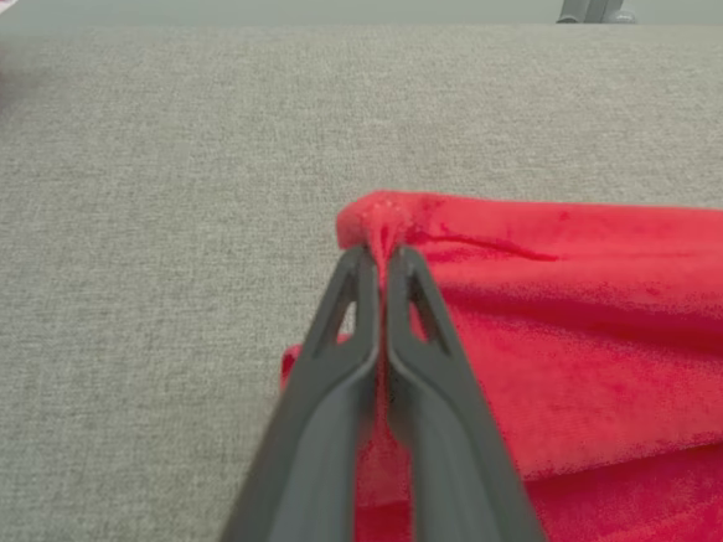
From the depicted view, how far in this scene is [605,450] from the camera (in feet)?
0.484

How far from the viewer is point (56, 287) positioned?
0.194 meters

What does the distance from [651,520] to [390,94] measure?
0.651 ft

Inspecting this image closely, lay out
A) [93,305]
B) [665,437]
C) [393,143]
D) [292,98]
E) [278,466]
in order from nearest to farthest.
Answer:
[278,466]
[665,437]
[93,305]
[393,143]
[292,98]

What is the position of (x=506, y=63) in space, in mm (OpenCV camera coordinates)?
(76, -108, 310)

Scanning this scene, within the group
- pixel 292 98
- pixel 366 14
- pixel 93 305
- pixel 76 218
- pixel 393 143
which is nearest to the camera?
pixel 93 305

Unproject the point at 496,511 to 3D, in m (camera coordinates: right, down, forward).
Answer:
(0.014, 0.024, 0.063)

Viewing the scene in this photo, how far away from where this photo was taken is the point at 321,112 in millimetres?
266

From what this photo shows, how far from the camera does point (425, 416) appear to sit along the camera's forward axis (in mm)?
74

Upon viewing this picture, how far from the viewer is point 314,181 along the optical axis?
23.1 centimetres

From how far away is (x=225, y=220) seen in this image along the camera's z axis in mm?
216

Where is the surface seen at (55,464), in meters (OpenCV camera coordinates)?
(-0.079, 0.050, 0.157)

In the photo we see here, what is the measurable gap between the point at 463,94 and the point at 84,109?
17.3 centimetres

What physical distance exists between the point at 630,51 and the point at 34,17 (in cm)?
57.1

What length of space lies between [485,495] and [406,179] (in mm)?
180

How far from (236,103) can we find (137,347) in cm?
13.4

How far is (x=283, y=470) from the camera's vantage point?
6.5 cm

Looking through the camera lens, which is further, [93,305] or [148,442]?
[93,305]

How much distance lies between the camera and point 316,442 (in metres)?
0.069

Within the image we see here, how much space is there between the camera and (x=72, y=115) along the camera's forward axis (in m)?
0.260

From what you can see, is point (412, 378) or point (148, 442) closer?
point (412, 378)

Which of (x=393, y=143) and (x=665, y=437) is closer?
(x=665, y=437)

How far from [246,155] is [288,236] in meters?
0.051
